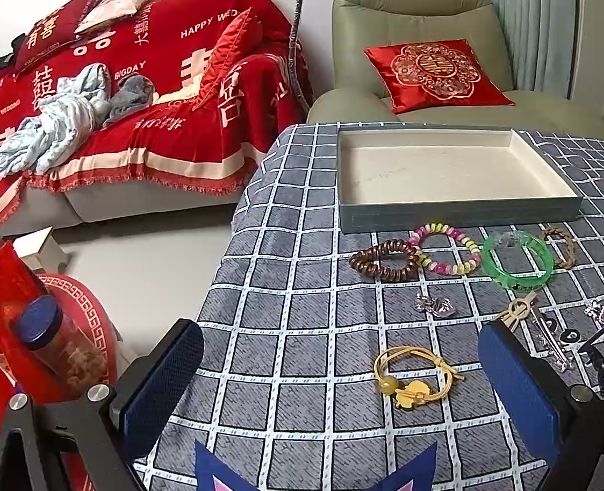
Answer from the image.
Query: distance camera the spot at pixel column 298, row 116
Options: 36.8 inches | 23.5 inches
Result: 36.8 inches
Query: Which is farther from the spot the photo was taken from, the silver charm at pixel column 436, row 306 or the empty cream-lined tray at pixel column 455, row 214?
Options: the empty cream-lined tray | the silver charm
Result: the empty cream-lined tray
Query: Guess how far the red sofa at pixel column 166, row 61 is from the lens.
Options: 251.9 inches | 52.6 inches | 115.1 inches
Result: 52.6 inches
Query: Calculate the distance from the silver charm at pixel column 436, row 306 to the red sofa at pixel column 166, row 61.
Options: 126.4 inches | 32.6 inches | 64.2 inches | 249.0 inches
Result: 64.2 inches
